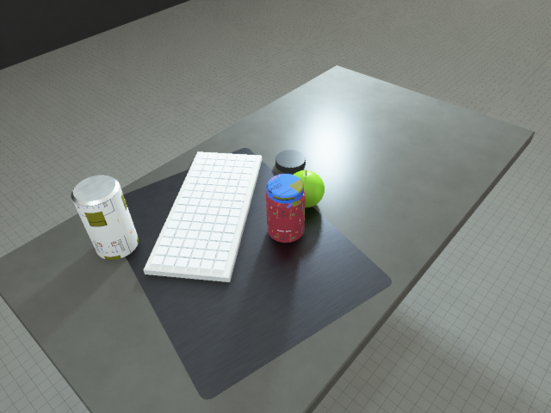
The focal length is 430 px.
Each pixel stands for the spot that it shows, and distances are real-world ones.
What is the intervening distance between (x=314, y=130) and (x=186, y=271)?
17.61 inches

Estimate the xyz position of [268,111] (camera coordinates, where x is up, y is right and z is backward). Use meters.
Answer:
(0.219, -0.017, -0.987)

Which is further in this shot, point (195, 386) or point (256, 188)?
point (256, 188)

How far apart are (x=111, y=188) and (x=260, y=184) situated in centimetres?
27.7

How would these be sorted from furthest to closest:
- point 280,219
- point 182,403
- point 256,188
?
point 256,188
point 280,219
point 182,403

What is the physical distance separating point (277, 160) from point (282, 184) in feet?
0.643

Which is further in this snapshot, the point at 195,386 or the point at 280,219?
the point at 280,219

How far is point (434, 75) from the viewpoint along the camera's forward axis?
265.8 cm

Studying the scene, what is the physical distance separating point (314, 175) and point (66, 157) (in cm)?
177.9

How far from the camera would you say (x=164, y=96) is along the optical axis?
100.14 inches

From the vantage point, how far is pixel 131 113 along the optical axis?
241.3 cm

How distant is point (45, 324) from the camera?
23.04 inches

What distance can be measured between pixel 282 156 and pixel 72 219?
0.394 metres

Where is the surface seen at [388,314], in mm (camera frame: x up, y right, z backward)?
(-151, 158, -601)

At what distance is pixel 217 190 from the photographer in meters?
0.757

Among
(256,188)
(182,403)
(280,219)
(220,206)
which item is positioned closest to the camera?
(182,403)

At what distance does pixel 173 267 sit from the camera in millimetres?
636

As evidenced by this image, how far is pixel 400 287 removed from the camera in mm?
615

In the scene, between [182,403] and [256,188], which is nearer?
[182,403]

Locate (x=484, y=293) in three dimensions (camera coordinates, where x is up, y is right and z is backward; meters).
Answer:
(-0.298, 0.711, -1.462)

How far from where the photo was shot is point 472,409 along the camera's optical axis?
3.885 ft

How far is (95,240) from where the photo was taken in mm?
635

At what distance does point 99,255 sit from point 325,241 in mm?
352
